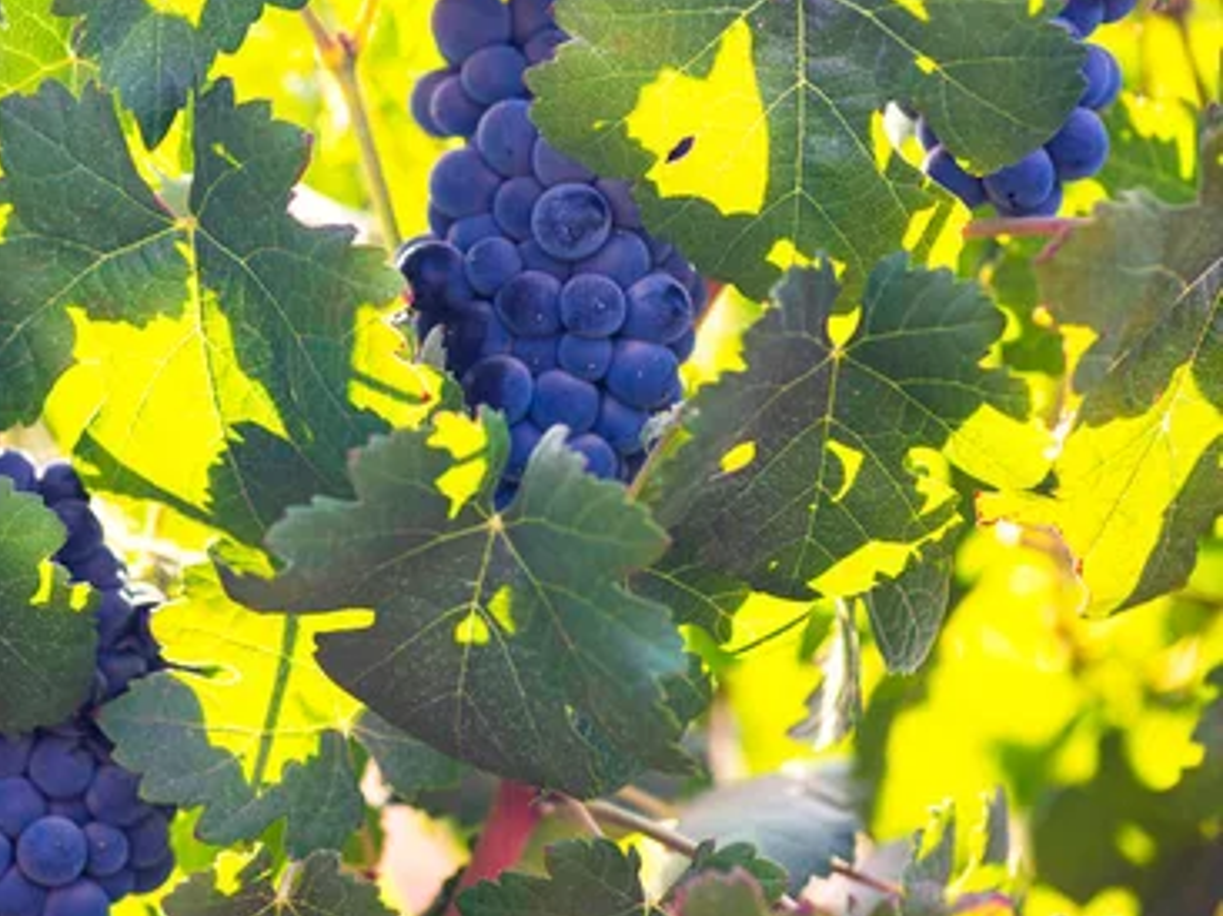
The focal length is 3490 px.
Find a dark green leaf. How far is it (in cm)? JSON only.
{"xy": [803, 68], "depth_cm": 84.6}
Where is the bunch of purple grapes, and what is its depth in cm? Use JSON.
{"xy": [55, 787], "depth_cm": 88.4}
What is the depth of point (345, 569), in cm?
79.1
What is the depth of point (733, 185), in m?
0.843
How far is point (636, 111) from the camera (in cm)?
83.7
